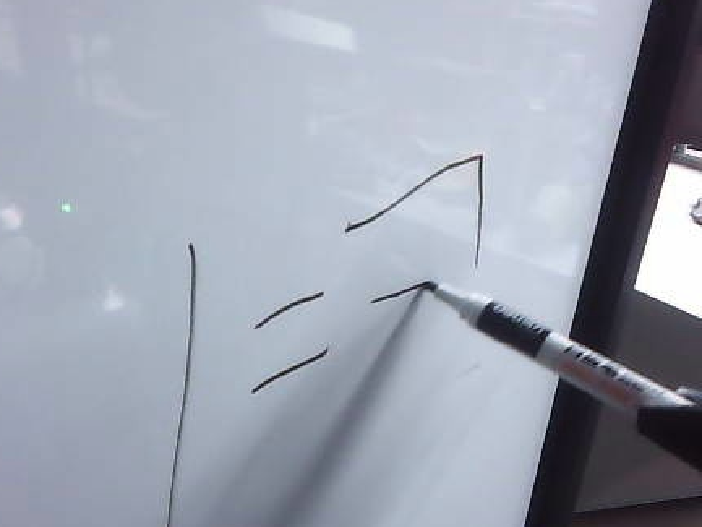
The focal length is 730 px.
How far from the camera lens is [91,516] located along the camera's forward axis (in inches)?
9.63

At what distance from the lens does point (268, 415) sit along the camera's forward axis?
28.7cm

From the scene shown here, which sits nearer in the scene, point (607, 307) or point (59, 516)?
point (59, 516)

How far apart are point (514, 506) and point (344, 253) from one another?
0.292 meters

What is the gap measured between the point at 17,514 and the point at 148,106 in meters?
0.131

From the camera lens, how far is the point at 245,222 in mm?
246

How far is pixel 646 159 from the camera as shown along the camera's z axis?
1.337ft

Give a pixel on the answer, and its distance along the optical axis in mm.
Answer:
[480,193], 334 mm

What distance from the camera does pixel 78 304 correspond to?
214 millimetres

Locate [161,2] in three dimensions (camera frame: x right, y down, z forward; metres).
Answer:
(-0.051, -0.070, 0.201)

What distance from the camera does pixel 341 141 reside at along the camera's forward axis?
0.863 ft

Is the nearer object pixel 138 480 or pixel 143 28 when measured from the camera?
pixel 143 28

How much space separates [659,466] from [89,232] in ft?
5.404

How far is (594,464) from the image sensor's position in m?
1.549

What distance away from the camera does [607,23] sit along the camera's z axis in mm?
359

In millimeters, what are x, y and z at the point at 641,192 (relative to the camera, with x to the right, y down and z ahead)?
(163, -40, 415)

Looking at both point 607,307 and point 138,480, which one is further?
point 607,307

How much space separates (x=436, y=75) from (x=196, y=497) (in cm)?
18.5
